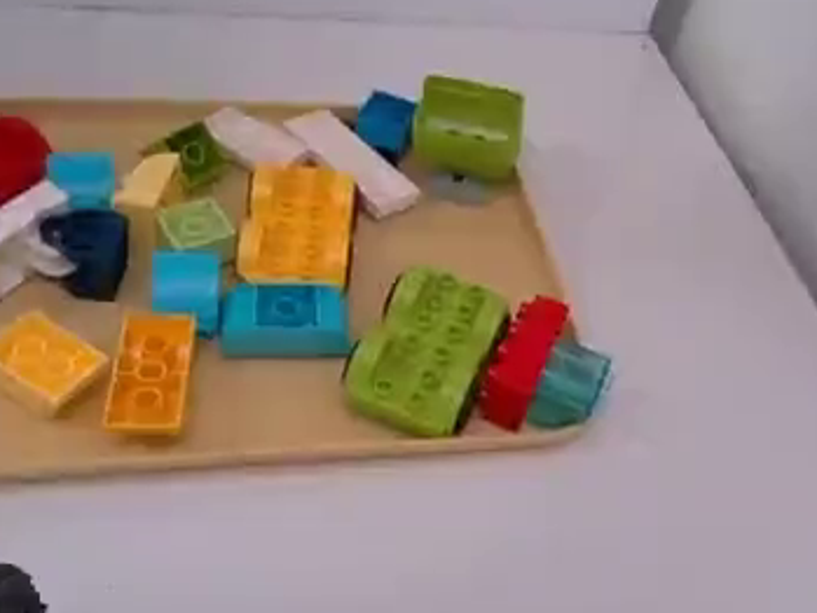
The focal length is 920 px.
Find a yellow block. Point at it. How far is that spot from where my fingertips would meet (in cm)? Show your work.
Where the fingertips would meet: pixel (480, 611), depth ≈ 9.5 cm
Yellow block: pixel (36, 359), depth ≈ 40.2 cm
Ahead = object depth - fingertip depth = 40.2 - 9.5 = 30.7 cm
Right of the fingertips ≈ -19.3 cm
Down from the fingertips ≈ 0.2 cm
Total distance = sqrt(ahead^2 + right^2 + down^2) = sqrt(30.7^2 + (-19.3)^2 + 0.2^2) = 36.3 cm
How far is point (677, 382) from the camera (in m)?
0.49
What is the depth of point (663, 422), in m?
0.47
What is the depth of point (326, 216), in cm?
50.2
